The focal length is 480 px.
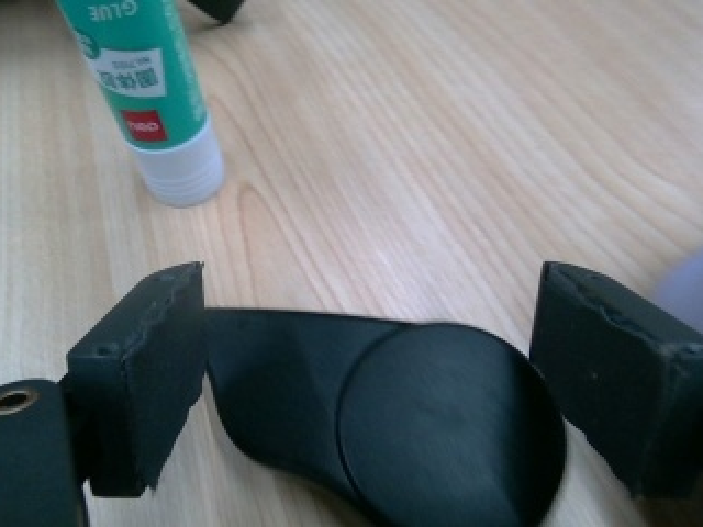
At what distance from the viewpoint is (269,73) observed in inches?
7.51

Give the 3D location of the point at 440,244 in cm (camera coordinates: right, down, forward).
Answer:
(2.7, -0.6, 14.5)

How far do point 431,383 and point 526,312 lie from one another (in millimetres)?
44

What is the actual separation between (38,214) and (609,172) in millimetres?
190

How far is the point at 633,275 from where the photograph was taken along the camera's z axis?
5.53 inches

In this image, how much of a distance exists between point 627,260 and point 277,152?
116 mm

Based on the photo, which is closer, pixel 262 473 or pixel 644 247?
pixel 262 473

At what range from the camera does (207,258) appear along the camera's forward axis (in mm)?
142

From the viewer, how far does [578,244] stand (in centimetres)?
14.6

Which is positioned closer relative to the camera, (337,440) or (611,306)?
(611,306)

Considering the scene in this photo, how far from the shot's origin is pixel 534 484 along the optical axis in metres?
0.094

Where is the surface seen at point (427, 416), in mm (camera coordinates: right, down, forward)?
(16, 32, 100)

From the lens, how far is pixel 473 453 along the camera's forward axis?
0.097m

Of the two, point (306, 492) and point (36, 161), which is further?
point (36, 161)

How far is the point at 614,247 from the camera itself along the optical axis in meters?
0.146

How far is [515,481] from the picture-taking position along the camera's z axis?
94 millimetres

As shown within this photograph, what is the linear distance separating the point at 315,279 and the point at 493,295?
0.051 m

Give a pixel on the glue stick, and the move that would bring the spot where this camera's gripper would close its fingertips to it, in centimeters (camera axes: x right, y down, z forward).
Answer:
(154, 93), offset (-5.3, -4.9, 0.4)
